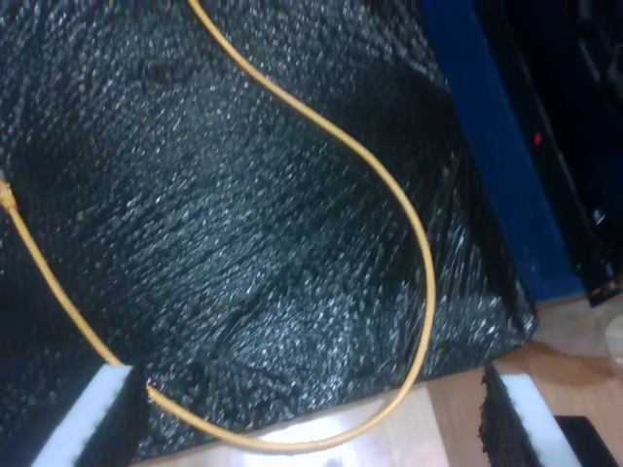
[request] What is the depth value of the point at 18,94? Round it. Write numbers in words.
[reply] Fifty-two centimetres
[request] Which is closer: the point at 79,54, the point at 63,318?
[reply] The point at 63,318
[request] I'd like to know the distance between the point at 423,288 and the point at 285,260. Round it. Write numbers in words.
[reply] Eleven centimetres
[request] In the actual world, the point at 189,358 is how far from the point at 79,54? Round it. Write numbers in words.
[reply] Twenty-nine centimetres
[request] What distance separates the point at 285,260 from the camera? Round it. Write numbers in words.
[reply] Forty-eight centimetres
